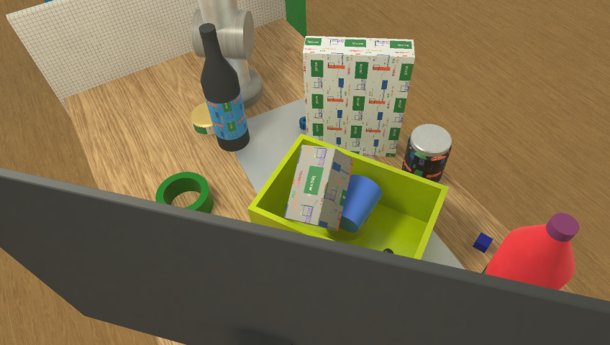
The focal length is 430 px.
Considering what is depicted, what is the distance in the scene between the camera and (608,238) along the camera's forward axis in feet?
5.803

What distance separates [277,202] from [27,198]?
535 millimetres

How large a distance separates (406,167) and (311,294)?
2.003 feet

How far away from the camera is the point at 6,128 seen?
2.284m

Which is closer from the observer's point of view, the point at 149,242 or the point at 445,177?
the point at 149,242

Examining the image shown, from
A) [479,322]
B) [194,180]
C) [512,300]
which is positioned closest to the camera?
[512,300]

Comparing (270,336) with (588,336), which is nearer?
(588,336)

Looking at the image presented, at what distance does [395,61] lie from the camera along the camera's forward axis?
76.9 cm

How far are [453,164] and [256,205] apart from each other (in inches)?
59.07

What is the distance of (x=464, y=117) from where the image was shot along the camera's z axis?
7.286ft

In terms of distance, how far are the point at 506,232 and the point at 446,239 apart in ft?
0.398

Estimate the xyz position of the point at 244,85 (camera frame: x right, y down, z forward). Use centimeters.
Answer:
(-15.1, -21.6, 106.8)

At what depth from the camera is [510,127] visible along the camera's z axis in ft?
7.109

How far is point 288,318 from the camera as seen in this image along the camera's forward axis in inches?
15.93

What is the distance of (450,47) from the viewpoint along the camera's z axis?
258.7 centimetres

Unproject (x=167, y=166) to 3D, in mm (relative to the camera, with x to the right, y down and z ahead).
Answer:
(-312, -14, 982)

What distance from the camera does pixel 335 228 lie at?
2.438 feet
